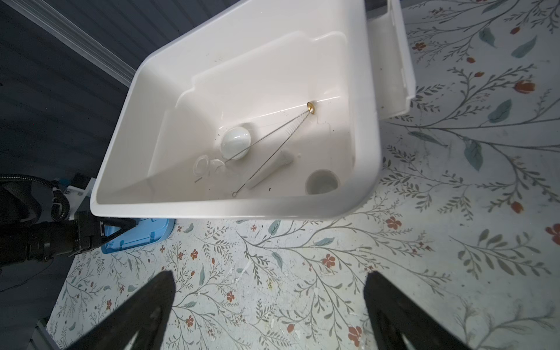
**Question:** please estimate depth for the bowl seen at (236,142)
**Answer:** approximately 375 mm

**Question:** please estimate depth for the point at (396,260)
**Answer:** approximately 224 mm

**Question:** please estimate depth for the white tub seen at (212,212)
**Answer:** approximately 145 mm

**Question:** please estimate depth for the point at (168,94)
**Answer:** approximately 343 mm

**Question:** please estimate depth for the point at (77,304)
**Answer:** approximately 480 mm

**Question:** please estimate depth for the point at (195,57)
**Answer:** approximately 292 mm

